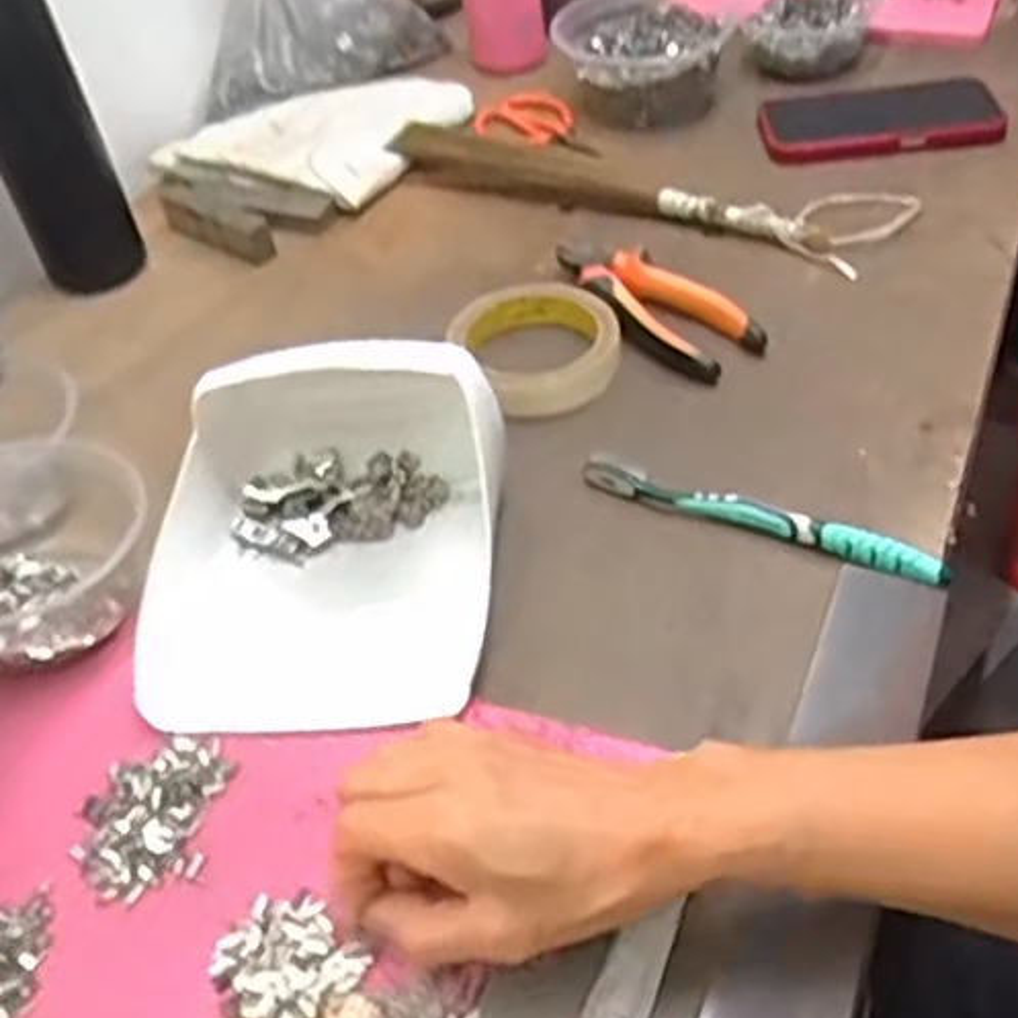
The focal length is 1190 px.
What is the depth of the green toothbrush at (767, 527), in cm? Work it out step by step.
Edges: (584, 468), (951, 575)
Physical size parallel to the image plane ≈ 18.3 cm
Size in the image = √((951 - 584)² + (575 - 468)²) = 382 px
Distance = focal length · physical size / size in the image = 1190 · 18.3 / 382 = 57.0 cm
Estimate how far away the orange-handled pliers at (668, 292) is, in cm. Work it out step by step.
Edges: (556, 248), (759, 357)
Physical size parallel to the image plane ≈ 13.6 cm
Size in the image = √((759 - 556)² + (357 - 248)²) = 230 px
Distance = focal length · physical size / size in the image = 1190 · 13.6 / 230 = 70.4 cm
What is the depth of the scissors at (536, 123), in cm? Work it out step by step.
Edges: (473, 124), (597, 150)
Physical size parallel to the image plane ≈ 9.6 cm
Size in the image = √((597 - 473)² + (150 - 124)²) = 127 px
Distance = focal length · physical size / size in the image = 1190 · 9.6 / 127 = 90.0 cm
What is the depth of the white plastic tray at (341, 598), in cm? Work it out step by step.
Edges: (319, 343), (319, 731)
Physical size parallel to the image plane ≈ 17.5 cm
Size in the image = 731 - 343 = 388 px
Distance = focal length · physical size / size in the image = 1190 · 17.5 / 388 = 53.7 cm
